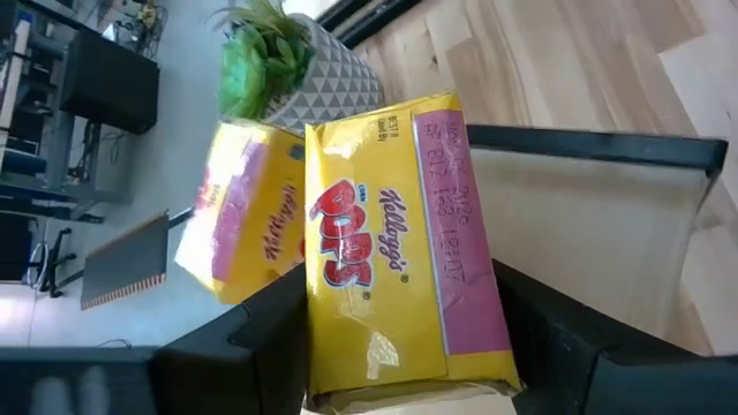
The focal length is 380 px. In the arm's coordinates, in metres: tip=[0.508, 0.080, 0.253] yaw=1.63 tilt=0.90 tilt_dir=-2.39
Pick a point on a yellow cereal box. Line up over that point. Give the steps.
Yellow cereal box: pixel (239, 249)
Going straight down, the gripper lands at: (405, 275)
Error right in the image ≈ -0.063 m
Error up in the image ≈ 0.013 m
Image right, in the arm's axes = (cos(yaw), sin(yaw)) = (cos(1.63), sin(1.63)) = (-0.059, 0.998)
Image up, in the arm's axes = (-sin(yaw), cos(yaw)) = (-0.998, -0.059)
Move = error right × image right + error up × image up = -0.063 × (-0.059, 0.998) + 0.013 × (-0.998, -0.059) = (-0.009, -0.064) m
New position = tip + move = (0.508, 0.080) + (-0.009, -0.064) = (0.499, 0.016) m
Length of the move = √((-0.009)² + (-0.064)²) = 0.065 m
Lined up before moving (within 0.02 m)? 0.065 ≥ 0.02, so no
